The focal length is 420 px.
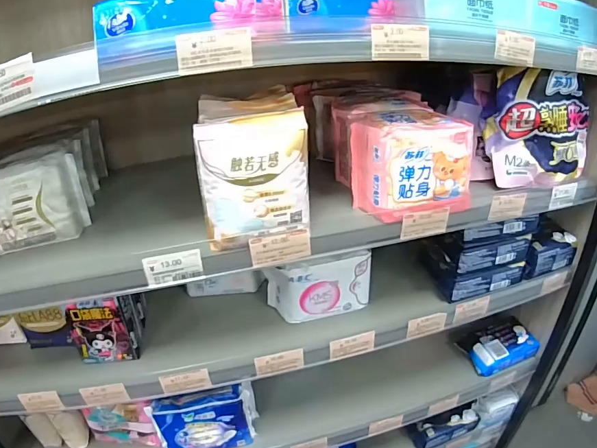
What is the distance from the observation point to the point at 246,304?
542 mm

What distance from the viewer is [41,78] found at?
0.258 m

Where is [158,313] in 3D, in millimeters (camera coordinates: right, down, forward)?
(-188, 118, 532)

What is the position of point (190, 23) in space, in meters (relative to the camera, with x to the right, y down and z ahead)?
(-0.085, -0.158, 0.297)

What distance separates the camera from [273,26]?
43.3 centimetres

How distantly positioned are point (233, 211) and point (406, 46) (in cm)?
20.4

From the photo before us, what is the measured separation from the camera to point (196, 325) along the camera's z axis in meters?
0.507

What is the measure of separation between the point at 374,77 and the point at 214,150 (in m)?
0.440

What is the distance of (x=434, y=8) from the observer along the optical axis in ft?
1.261

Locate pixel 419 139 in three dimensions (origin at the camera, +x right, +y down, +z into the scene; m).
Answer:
(0.111, -0.078, 0.370)

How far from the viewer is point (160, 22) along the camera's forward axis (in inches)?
11.65

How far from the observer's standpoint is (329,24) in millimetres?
447

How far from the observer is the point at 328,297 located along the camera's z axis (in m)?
0.494

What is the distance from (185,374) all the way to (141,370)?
56 mm

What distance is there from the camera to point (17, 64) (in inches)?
9.75

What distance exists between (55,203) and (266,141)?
0.239m
